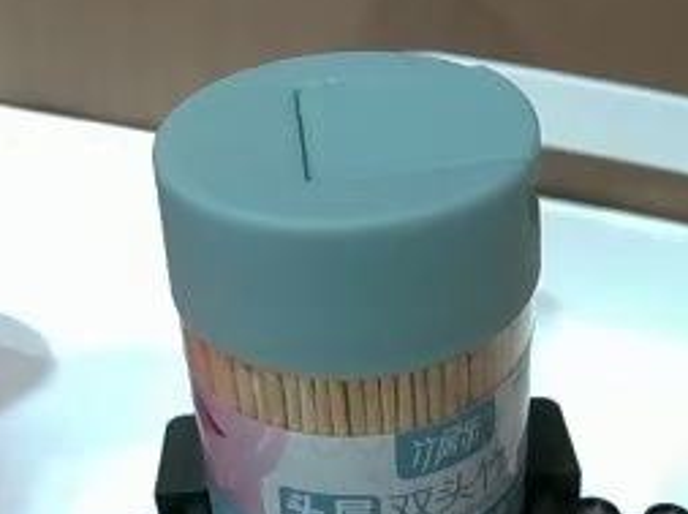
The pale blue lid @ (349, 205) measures 4.1 centimeters across.
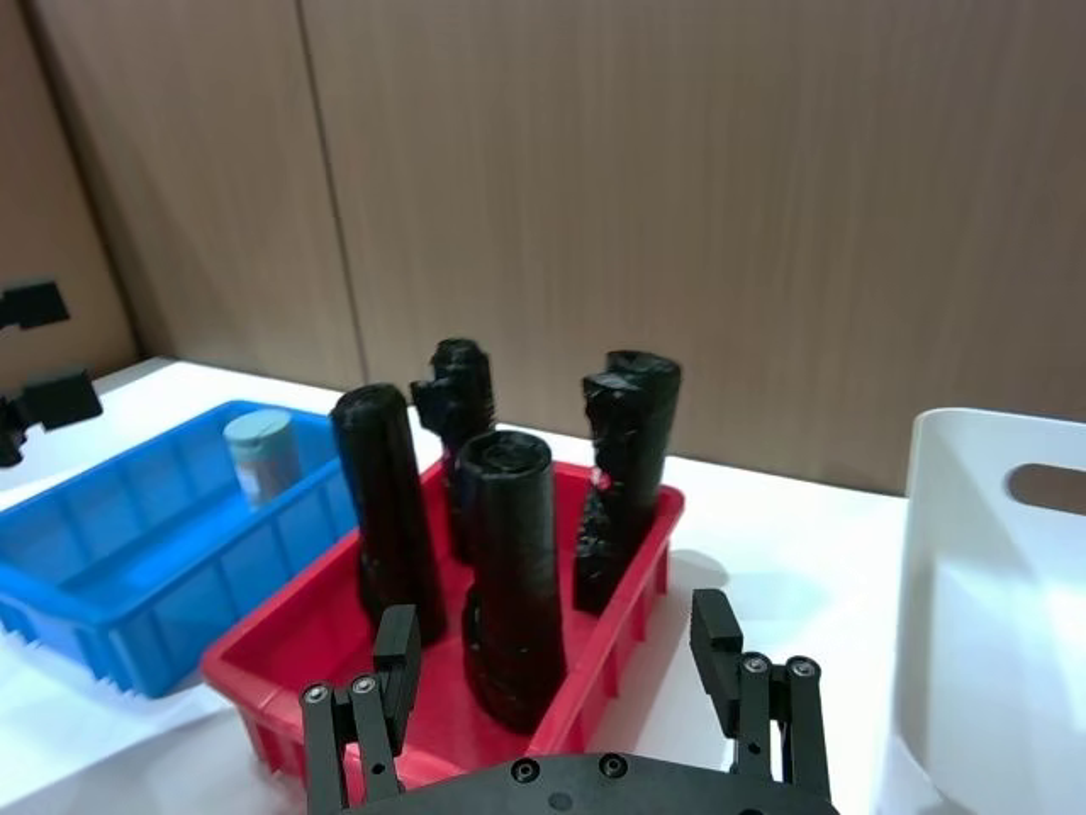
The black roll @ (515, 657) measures 3.9 centimeters across.
